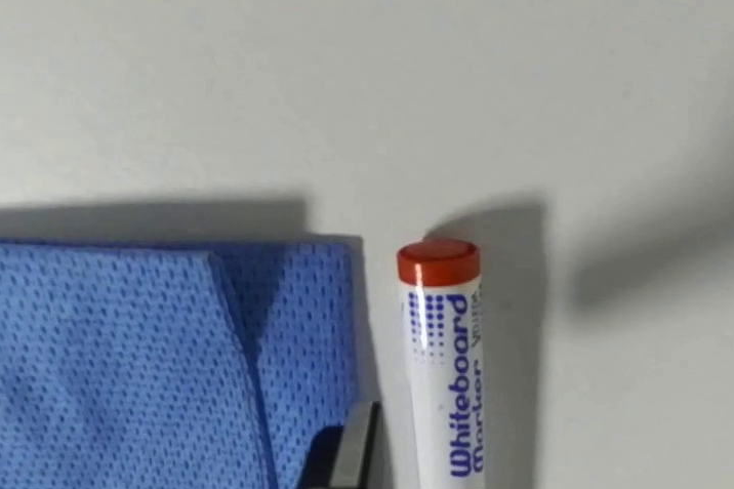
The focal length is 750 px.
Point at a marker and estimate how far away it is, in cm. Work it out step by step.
Position in the image: (444, 384)
Opposite edges: (411, 399), (483, 396)
Apparent size = √((483 - 411)² + (399 - 396)²) = 72 px
Real size ≈ 1.8 cm
Distance = focal length × real size / apparent size = 750 × 1.8 / 72 = 18.8 cm
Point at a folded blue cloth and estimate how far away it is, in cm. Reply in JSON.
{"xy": [52, 405], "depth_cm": 21.4}
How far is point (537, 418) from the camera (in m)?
0.208
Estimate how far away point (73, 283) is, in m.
0.190
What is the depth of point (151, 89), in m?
0.183
